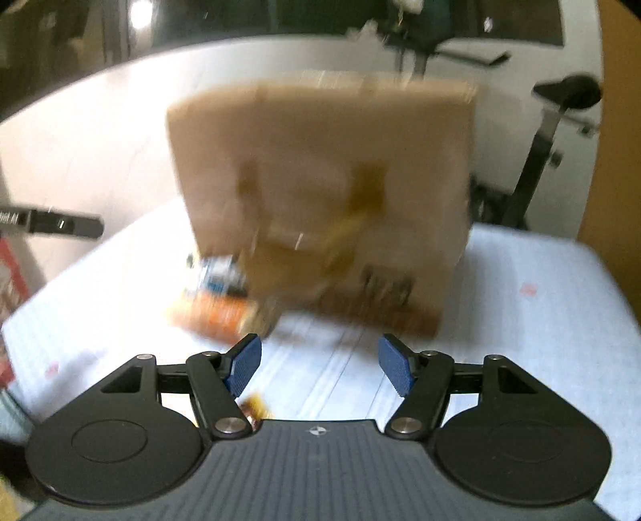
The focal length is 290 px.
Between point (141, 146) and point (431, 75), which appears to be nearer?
point (141, 146)

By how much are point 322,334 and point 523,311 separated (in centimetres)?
22.5

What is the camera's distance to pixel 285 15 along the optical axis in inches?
41.71

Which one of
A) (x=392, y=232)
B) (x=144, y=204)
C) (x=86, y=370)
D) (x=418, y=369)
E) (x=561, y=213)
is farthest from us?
(x=144, y=204)

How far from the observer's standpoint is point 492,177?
1.118 metres

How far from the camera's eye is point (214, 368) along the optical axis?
0.296 feet

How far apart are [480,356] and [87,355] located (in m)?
0.424

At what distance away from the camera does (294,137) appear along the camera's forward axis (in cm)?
20.8

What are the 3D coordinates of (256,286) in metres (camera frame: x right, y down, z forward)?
(-0.053, 0.019, 0.262)

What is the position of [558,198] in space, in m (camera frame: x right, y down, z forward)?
(0.912, -0.249, 0.834)

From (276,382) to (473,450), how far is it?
217 mm

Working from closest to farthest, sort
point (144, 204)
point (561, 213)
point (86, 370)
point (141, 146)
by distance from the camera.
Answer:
point (86, 370) < point (561, 213) < point (141, 146) < point (144, 204)

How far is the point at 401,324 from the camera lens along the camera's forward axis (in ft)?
0.856

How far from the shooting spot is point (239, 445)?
0.050 m

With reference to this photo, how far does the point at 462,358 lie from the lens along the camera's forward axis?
238 mm

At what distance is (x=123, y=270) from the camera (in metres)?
0.423

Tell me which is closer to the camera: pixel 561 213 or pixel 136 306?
pixel 136 306

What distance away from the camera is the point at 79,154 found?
2.775ft

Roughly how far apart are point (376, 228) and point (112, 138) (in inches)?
46.22

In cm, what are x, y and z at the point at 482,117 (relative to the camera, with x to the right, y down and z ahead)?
(71.5, -63.8, 103.7)

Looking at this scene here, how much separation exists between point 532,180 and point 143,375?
102.1 centimetres

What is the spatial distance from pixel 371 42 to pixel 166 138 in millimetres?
1090
